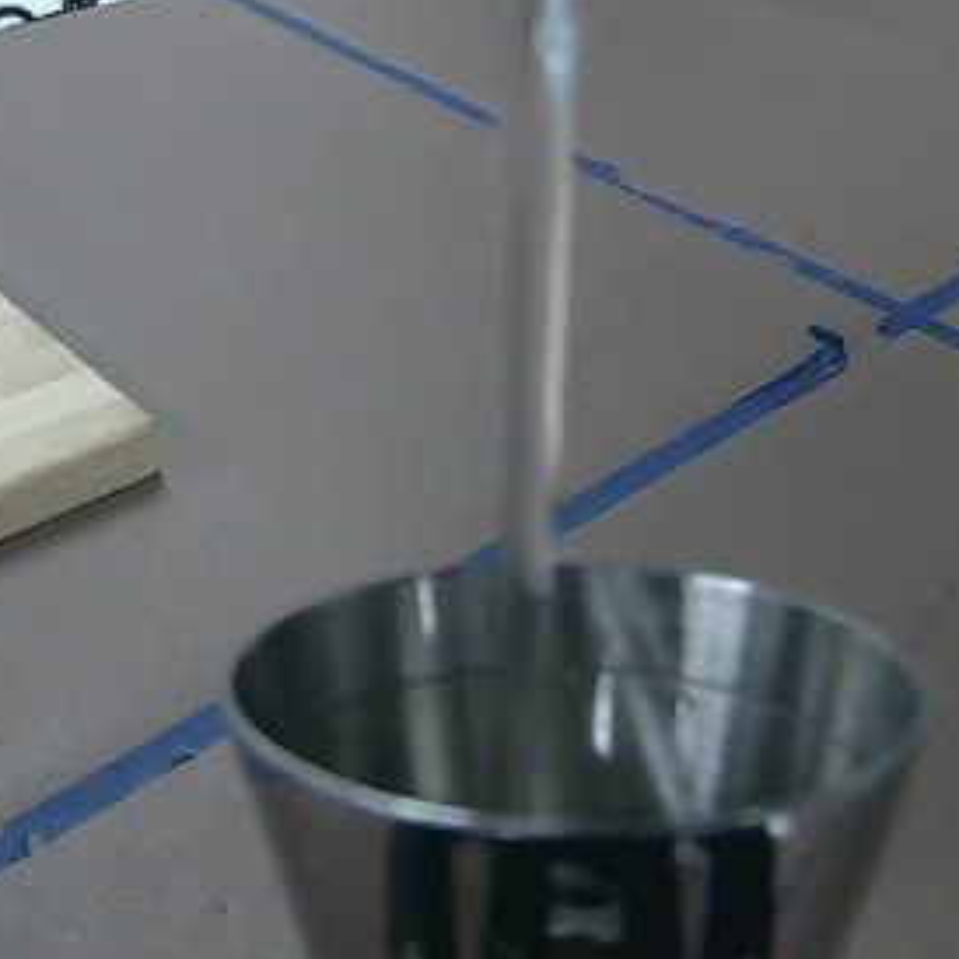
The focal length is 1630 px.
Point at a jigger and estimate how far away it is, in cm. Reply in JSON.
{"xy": [519, 789], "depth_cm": 14.1}
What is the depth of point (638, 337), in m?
0.521
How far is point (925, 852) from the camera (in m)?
0.347
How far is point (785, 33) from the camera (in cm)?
75.4
